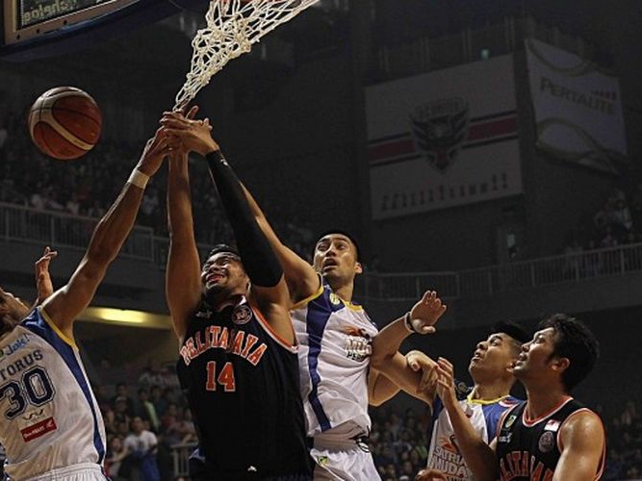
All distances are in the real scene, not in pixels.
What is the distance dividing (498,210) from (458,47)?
11.9 ft

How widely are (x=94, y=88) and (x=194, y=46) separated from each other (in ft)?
72.3

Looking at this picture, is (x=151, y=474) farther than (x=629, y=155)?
No

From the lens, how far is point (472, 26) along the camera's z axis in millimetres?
27832

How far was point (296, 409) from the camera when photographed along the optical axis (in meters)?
5.28

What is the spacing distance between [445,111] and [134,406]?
1226 cm

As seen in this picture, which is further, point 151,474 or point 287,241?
point 287,241

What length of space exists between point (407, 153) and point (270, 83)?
152 inches

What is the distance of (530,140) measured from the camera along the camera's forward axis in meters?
26.3

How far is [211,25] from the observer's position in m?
6.08

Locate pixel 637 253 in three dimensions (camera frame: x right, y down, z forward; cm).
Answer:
(604, 25, 2408)

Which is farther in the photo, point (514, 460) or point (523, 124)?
point (523, 124)

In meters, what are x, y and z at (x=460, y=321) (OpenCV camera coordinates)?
(2.80, 1.63, 25.28)

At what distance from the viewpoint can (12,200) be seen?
68.6 feet

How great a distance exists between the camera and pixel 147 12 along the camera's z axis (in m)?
6.13

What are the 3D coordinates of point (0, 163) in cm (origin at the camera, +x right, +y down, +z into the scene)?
(-559, -135, 2195)

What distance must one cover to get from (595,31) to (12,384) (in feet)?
82.0

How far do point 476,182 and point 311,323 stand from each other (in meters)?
21.3

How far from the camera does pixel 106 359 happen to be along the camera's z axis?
79.1 feet

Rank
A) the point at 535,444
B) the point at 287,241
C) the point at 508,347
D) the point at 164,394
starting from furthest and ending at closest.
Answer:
the point at 287,241
the point at 164,394
the point at 508,347
the point at 535,444

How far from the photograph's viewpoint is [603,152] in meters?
27.7

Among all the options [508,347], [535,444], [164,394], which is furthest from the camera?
[164,394]

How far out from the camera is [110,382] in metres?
19.9
